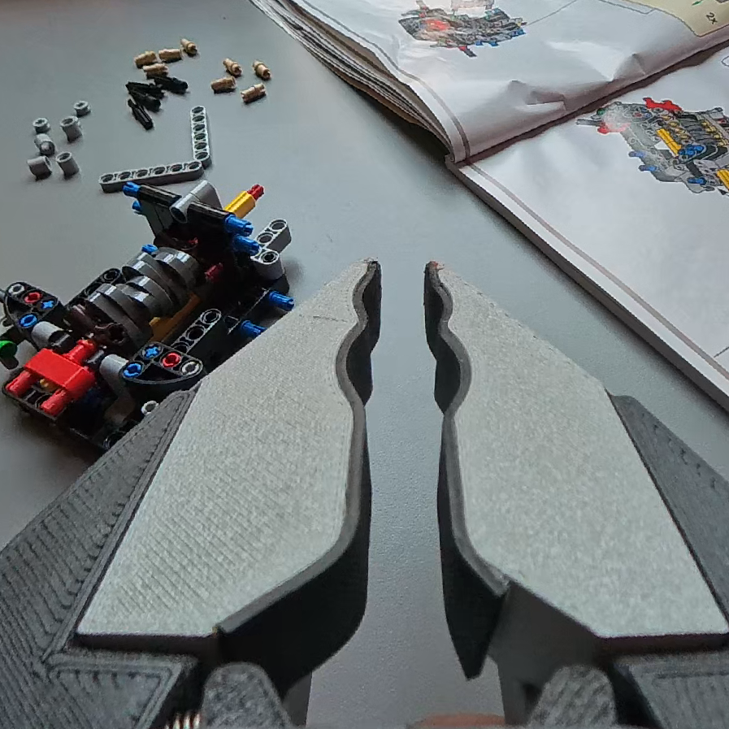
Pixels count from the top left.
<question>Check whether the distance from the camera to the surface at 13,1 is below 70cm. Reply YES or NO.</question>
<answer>YES.</answer>
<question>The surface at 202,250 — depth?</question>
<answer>Approximately 23.5cm.</answer>
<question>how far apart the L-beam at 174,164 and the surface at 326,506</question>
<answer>Approximately 26.0cm.</answer>
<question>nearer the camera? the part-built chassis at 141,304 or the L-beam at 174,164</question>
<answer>The part-built chassis.</answer>
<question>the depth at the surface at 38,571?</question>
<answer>Approximately 7.4cm.</answer>
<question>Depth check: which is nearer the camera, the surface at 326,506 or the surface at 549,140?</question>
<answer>The surface at 326,506.</answer>
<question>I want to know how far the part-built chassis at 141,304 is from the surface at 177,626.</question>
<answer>Approximately 16.3cm.</answer>
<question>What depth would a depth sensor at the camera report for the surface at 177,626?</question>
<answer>Approximately 6.7cm.</answer>
